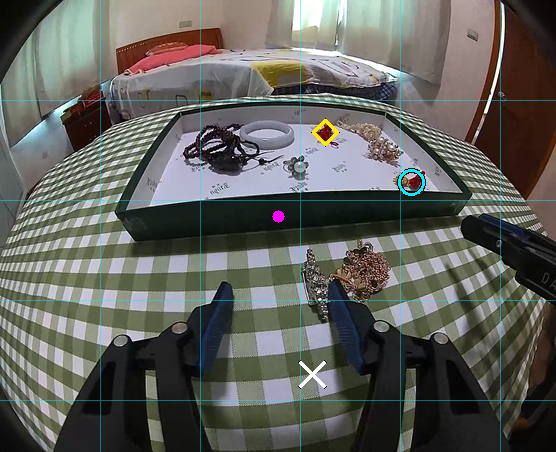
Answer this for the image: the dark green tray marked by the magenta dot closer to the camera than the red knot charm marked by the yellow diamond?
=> Yes.
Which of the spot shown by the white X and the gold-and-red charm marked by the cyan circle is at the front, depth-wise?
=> spot shown by the white X
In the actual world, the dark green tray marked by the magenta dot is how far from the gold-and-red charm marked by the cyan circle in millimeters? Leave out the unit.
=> 166
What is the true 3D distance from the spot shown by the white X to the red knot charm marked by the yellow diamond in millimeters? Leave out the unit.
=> 267
